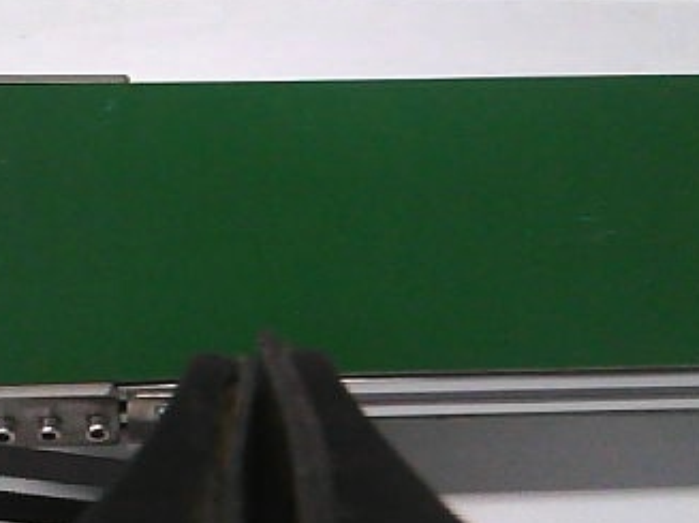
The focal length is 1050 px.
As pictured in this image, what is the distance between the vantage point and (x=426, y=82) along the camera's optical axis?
43.9cm

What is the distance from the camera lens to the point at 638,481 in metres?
0.405

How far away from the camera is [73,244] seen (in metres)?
0.361

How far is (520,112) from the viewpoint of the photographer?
0.433 m

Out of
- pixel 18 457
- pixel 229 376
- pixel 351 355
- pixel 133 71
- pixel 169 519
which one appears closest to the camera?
pixel 169 519

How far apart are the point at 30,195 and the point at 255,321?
100mm

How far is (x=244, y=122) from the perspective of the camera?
0.413 metres

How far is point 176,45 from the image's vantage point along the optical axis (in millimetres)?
553

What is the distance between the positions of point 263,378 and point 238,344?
229mm

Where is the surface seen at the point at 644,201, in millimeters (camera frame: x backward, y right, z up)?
(-404, 109, 23)

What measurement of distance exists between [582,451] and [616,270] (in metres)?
0.066

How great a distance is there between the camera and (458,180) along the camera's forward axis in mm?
402

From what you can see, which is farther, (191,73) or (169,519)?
(191,73)

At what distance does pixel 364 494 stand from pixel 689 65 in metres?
0.541

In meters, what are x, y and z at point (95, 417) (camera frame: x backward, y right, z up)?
(-0.323, -0.078, -0.048)

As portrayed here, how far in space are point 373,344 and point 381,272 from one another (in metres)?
0.032

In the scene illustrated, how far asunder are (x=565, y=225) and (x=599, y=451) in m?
0.082

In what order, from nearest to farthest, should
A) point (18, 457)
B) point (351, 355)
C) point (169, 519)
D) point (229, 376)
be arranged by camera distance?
1. point (169, 519)
2. point (229, 376)
3. point (18, 457)
4. point (351, 355)

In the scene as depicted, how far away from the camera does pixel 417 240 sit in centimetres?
37.9

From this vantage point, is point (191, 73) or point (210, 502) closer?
point (210, 502)

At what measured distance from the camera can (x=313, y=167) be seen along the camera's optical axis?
1.310 feet

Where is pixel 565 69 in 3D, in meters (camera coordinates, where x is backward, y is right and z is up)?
(-0.568, 0.115, 0.103)

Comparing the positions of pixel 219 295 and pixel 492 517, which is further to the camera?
pixel 492 517
